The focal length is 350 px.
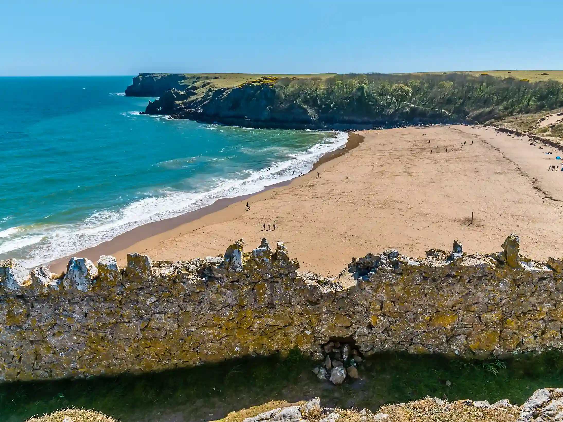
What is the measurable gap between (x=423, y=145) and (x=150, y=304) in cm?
5481

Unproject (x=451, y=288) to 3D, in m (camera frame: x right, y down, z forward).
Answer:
(3.74, 1.70, 7.64)

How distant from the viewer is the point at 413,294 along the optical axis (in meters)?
7.74

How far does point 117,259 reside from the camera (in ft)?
71.8

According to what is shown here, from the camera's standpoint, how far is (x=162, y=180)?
39003 mm

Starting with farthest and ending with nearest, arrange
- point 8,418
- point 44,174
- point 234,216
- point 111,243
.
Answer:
point 44,174 > point 234,216 > point 111,243 > point 8,418

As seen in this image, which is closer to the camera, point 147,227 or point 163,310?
point 163,310

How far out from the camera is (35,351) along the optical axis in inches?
300

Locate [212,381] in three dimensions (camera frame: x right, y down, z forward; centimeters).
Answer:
(-154, 380, 786)

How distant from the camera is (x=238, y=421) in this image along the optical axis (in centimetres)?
686

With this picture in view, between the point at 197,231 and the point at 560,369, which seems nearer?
the point at 560,369

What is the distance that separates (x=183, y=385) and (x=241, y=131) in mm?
73309

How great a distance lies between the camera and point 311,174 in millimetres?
41466

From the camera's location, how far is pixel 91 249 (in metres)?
23.1

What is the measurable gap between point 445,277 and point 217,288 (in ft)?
16.3

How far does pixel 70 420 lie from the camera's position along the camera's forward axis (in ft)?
21.5

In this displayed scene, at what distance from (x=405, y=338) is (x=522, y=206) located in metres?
25.1

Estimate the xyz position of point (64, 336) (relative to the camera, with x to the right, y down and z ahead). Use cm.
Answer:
(-459, 267, 756)

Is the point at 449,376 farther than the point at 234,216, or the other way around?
the point at 234,216

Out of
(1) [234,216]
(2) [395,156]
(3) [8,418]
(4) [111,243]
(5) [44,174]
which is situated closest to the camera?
(3) [8,418]

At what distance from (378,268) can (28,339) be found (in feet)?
24.9

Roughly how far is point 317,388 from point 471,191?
1161 inches

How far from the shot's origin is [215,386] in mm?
7787
